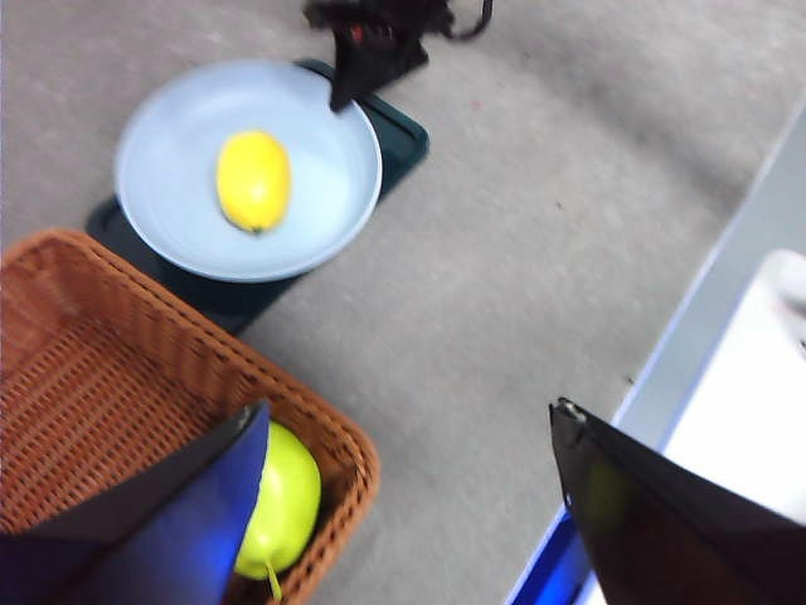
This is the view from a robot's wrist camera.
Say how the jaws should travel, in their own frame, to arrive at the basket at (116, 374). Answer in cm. left by 21.0 cm, down by 11.9 cm, forward by 25.8 cm
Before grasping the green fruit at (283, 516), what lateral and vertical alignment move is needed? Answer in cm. left by 6.8 cm, down by 13.8 cm
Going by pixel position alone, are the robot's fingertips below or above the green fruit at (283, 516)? above
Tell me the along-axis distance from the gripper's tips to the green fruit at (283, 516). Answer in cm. roughly 13.7 cm
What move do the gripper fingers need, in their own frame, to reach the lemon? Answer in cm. left by 12.2 cm, up by 0.9 cm, forward by 33.6 cm
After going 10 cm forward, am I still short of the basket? yes
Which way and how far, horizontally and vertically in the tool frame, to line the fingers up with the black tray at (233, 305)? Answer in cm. left by 13.8 cm, down by 8.4 cm
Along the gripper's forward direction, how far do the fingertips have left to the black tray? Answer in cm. roughly 30.4 cm
